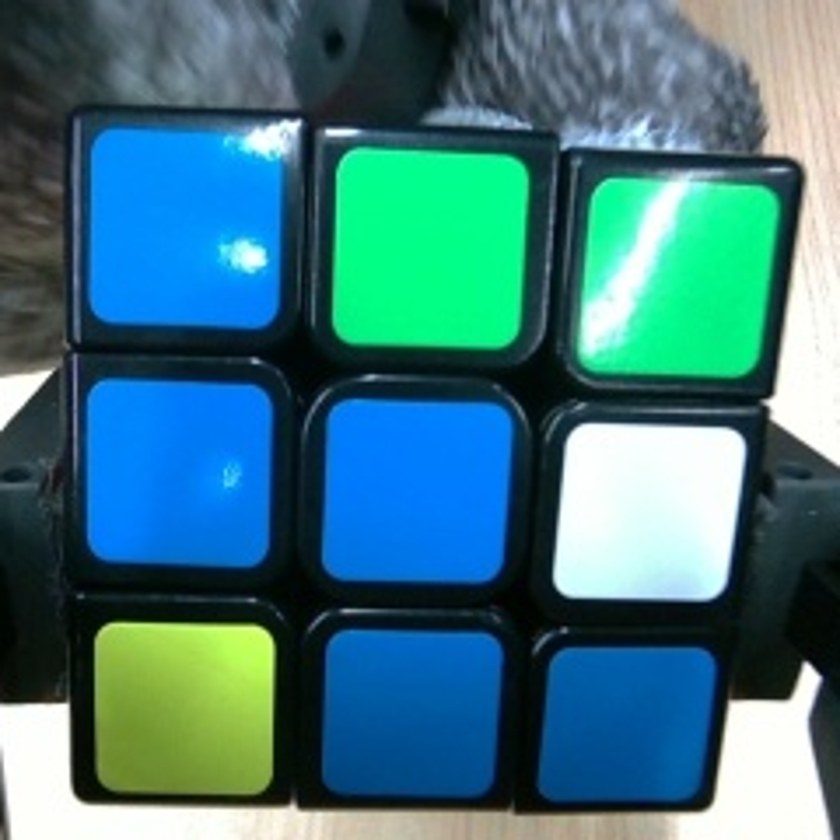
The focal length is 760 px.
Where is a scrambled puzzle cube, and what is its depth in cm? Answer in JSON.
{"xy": [421, 362], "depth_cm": 6.6}
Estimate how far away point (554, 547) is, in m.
0.067
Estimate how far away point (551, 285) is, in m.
0.066
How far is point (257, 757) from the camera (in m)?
0.070
